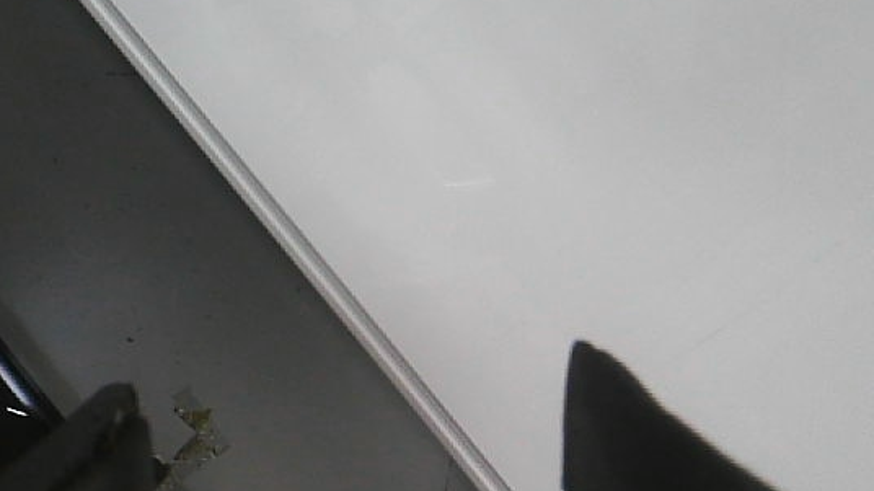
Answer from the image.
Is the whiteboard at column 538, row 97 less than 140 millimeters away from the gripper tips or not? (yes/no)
No.

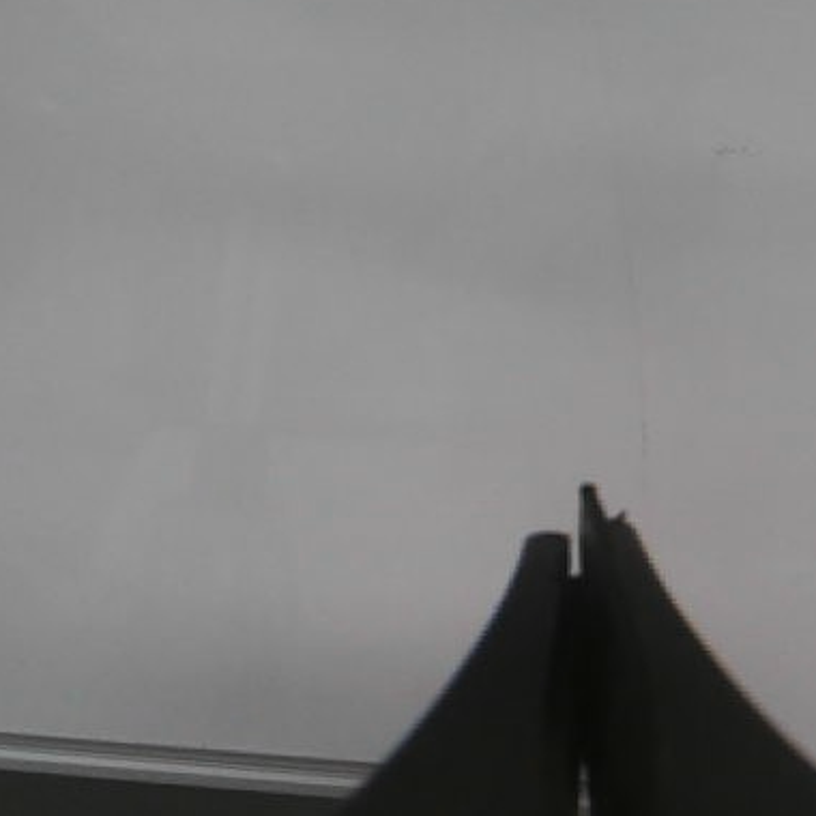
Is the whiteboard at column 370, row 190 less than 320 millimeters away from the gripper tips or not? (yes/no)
Yes.

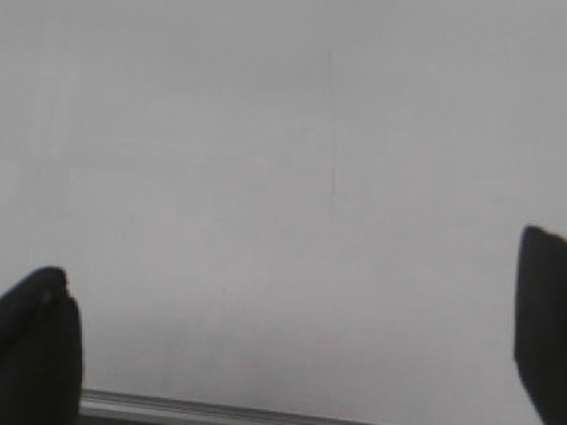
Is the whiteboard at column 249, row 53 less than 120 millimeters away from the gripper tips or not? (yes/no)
No.

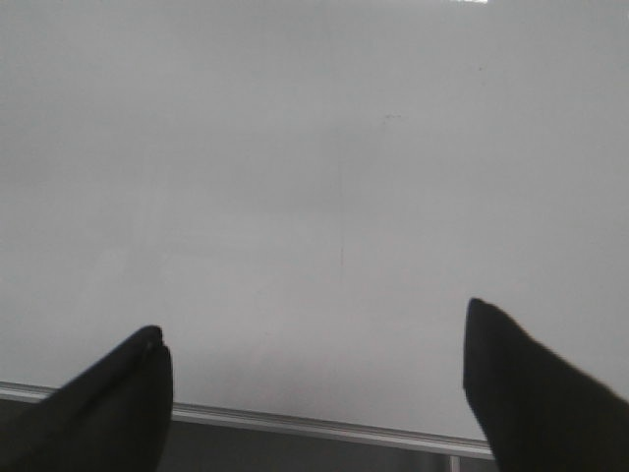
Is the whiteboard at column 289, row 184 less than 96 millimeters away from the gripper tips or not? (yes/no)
No.

